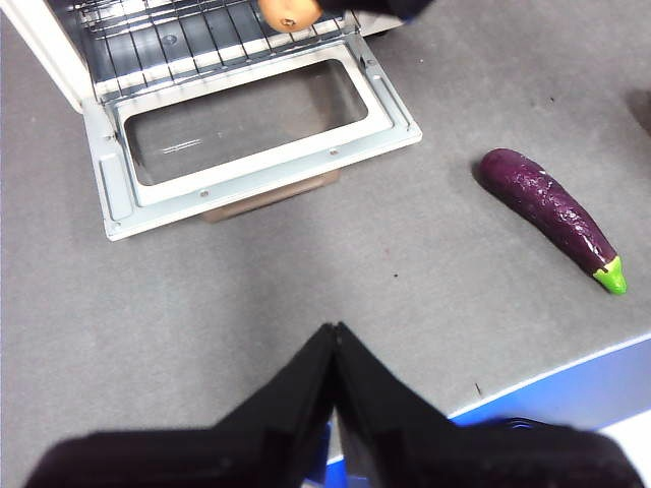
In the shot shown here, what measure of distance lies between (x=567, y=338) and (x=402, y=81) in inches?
12.16

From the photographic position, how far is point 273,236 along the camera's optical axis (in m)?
0.43

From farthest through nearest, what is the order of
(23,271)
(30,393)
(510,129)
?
1. (510,129)
2. (23,271)
3. (30,393)

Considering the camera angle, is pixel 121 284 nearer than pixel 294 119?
Yes

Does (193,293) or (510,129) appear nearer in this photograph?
(193,293)

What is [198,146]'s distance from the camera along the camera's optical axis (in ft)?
1.55

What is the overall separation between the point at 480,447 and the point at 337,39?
49.1 centimetres

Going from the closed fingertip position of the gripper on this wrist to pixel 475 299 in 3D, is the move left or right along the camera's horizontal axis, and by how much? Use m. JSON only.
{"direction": "right", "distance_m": 0.125}

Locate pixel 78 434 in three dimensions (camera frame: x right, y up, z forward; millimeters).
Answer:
(-198, -149, 362)

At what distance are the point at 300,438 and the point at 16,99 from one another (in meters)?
0.57

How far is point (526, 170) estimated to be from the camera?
431 mm

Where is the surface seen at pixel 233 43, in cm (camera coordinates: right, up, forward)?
(-10.0, 20.3, 46.7)

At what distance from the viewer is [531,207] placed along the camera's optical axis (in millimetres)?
429

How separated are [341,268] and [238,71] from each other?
0.23m

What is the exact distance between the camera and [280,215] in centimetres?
44.3

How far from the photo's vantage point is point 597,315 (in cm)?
40.4

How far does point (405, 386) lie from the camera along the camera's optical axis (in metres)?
0.09

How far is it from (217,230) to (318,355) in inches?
13.69

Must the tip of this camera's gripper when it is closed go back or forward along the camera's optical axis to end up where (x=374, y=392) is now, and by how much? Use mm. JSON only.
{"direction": "back", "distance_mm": 34}

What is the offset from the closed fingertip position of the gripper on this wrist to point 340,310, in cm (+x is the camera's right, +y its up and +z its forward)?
(0.5, -2.8, 28.2)

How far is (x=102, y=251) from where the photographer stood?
42.5 cm

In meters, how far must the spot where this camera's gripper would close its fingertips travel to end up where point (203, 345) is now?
0.30

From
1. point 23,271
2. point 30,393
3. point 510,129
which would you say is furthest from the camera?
point 510,129

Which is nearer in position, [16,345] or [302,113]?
[16,345]

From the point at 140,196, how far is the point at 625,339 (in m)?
0.43

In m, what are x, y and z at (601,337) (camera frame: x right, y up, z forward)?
(0.229, -0.079, 0.397)

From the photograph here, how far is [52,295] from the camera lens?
0.41 meters
